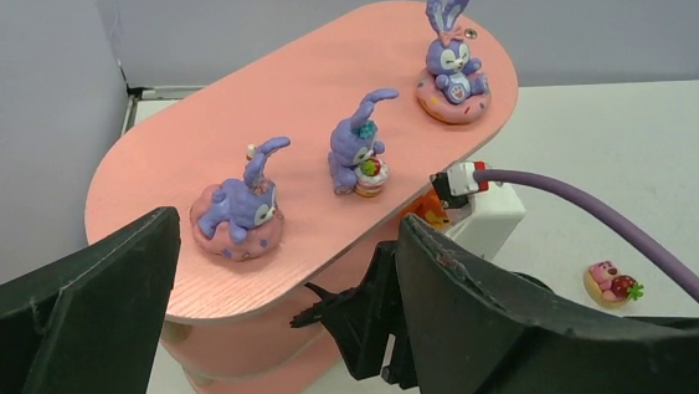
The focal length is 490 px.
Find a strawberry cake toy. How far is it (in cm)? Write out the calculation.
Location: (610, 287)
Opposite edges: (598, 302), (621, 274)
Size in pixels = √((621 - 598)² + (302 - 274)²) = 36 px
Actual size ≈ 4.9 cm
Depth = focal length · actual size / size in pixels = 490 · 4.9 / 36 = 66.7 cm
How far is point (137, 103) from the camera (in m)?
0.92
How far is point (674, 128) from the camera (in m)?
0.87
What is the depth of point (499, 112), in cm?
41.1
